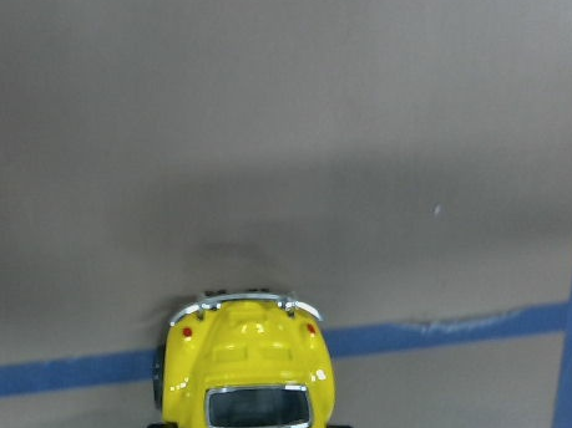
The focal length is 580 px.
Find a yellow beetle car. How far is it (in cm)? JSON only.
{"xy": [244, 382], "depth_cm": 14.0}
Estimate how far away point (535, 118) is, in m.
0.164
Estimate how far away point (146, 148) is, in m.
0.152
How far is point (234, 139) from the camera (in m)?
0.154
